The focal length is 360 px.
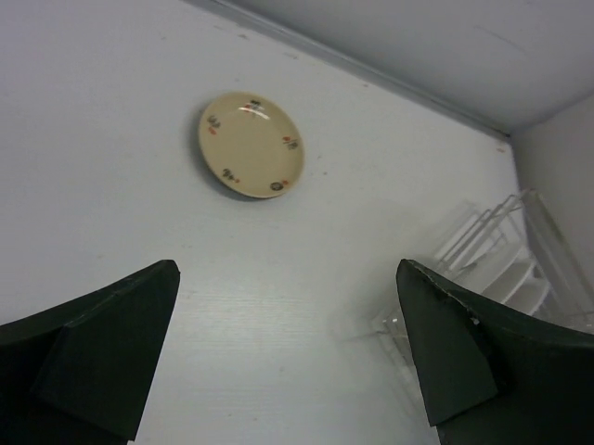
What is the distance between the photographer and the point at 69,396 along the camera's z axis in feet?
0.263

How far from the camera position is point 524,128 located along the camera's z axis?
890 millimetres

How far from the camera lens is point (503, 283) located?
0.428m

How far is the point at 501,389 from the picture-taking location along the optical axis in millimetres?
72

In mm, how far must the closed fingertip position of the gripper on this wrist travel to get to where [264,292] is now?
309

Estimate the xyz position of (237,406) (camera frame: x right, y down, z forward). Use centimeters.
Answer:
(-6.9, 19.9, 40.0)

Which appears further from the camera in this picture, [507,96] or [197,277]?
[507,96]

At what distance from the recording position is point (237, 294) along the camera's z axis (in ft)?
1.416

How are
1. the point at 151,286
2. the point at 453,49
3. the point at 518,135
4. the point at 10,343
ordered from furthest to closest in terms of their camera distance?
the point at 518,135 → the point at 453,49 → the point at 151,286 → the point at 10,343

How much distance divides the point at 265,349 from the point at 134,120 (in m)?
0.311

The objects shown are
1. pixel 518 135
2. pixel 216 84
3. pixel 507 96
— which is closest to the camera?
pixel 216 84

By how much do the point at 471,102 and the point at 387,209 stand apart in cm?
40.9

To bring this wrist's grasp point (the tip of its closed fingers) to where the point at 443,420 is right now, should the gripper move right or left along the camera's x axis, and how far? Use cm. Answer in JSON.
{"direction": "right", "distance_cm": 4.7}

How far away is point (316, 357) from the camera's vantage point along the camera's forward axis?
0.463 meters

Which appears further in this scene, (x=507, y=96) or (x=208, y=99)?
(x=507, y=96)

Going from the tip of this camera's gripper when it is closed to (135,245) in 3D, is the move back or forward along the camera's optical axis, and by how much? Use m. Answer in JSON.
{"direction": "forward", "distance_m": 0.239}

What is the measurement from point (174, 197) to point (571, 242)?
808 millimetres

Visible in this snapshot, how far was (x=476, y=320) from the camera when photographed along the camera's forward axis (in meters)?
0.084

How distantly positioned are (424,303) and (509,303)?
400mm

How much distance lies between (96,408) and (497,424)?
9.5 cm

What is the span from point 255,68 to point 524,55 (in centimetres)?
51.9

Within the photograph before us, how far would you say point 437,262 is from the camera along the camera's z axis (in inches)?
24.35

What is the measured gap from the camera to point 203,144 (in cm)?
44.1

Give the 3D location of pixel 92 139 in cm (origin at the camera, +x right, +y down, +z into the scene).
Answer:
(-22.7, -9.6, 39.3)

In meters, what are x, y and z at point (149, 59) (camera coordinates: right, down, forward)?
(-0.187, -0.210, 0.449)

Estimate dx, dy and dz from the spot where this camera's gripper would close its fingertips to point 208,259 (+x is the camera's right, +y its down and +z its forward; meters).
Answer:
(-0.101, 0.021, 0.275)

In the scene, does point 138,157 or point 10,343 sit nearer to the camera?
point 10,343
